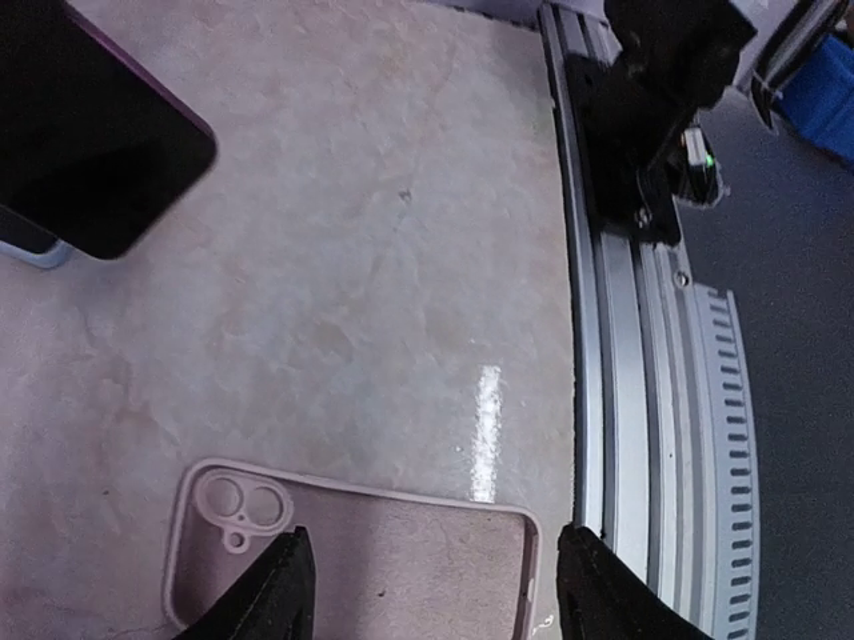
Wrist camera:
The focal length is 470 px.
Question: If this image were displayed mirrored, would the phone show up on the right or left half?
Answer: right

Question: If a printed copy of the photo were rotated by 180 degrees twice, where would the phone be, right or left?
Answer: left

